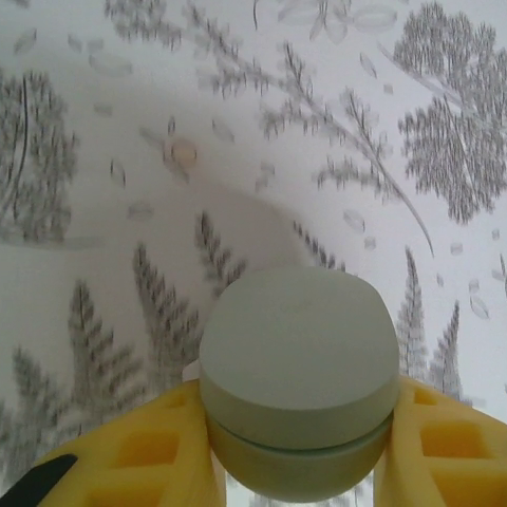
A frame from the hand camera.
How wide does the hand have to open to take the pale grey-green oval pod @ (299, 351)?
3.6 cm.
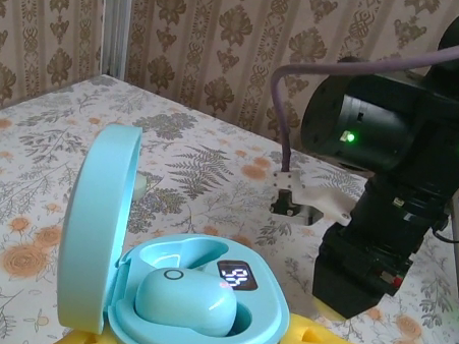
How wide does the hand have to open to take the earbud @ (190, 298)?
1.2 cm.
